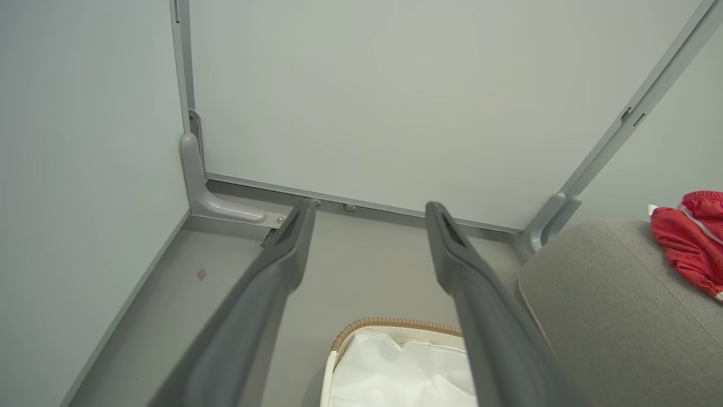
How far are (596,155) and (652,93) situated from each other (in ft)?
0.592

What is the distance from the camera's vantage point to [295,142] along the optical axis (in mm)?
653

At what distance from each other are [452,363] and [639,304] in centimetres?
29.9

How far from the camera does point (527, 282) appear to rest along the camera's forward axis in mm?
597

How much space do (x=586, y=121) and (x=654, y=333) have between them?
49.5 cm

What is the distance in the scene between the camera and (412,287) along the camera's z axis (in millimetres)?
681

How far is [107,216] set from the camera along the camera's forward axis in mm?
341

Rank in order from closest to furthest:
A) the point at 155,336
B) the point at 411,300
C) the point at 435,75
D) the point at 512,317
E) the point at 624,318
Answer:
the point at 512,317 < the point at 624,318 < the point at 155,336 < the point at 435,75 < the point at 411,300

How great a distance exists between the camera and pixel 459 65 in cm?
56.8

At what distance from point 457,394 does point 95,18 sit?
706 mm

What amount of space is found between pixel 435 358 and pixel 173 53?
65.0 cm

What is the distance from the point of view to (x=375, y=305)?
618mm

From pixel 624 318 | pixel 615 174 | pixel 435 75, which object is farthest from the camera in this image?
pixel 615 174

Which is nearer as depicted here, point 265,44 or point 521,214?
point 265,44

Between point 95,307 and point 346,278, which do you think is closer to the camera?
point 95,307

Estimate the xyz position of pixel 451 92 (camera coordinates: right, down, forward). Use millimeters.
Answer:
(192, -217, 602)

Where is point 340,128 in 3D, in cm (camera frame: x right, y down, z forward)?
(-5.4, -14.8, 63.7)

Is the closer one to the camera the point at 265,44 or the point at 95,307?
the point at 95,307

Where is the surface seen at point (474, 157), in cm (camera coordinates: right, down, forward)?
(28.4, -8.8, 70.4)

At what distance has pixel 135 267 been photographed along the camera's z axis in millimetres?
421

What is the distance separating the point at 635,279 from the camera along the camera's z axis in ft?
1.365

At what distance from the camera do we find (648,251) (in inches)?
17.19

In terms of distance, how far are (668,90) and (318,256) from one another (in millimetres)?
931
